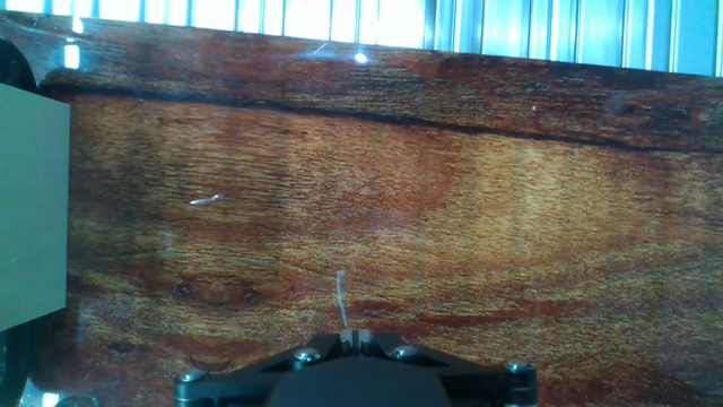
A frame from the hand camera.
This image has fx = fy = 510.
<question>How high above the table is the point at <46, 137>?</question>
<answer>3.3 cm.</answer>
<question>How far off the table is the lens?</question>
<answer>42.3 cm.</answer>
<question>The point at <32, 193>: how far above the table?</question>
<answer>4.8 cm.</answer>
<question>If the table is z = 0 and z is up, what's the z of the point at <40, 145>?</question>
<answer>3.9 cm.</answer>
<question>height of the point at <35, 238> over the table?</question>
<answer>4.3 cm.</answer>
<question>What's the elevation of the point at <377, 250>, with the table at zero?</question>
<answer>0.0 cm.</answer>
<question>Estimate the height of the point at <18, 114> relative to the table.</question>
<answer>6.6 cm.</answer>
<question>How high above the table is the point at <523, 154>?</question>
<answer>0.0 cm.</answer>
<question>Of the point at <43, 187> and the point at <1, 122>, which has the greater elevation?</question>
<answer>The point at <1, 122>.</answer>
